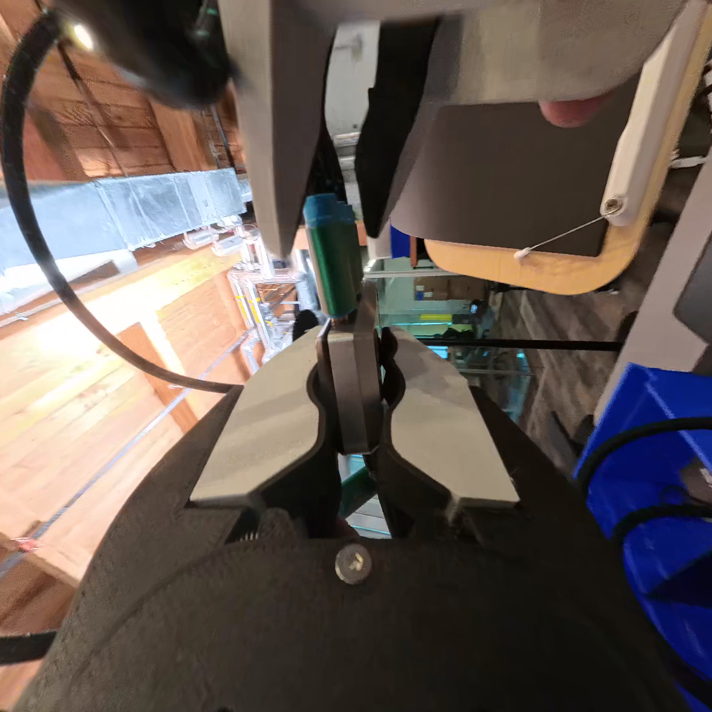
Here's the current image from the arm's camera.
Query: The surface at x=79, y=441 vs the surface at x=487, y=247: is the first one nearer the camera? (yes/no)
Result: No
Query: Camera-to-surface at x=635, y=547 range? Roughly is fine.
Result: About 0.4 metres
Query: Give the 3D distance separating the surface at x=20, y=530 and the surface at x=617, y=104. Roughly is fine.
Result: About 2.7 metres
Query: Let me know how far beyond the surface at x=20, y=530 the surface at x=348, y=93 sits along the viewing direction. Roughly is fine.
Result: About 2.0 metres
Query: Out of the surface at x=608, y=326 and the surface at x=617, y=104, which is closer in?
Result: The surface at x=617, y=104
Query: Between the surface at x=608, y=326 and the surface at x=348, y=93, what's the distance? Roughly is fine.
Result: About 3.8 metres
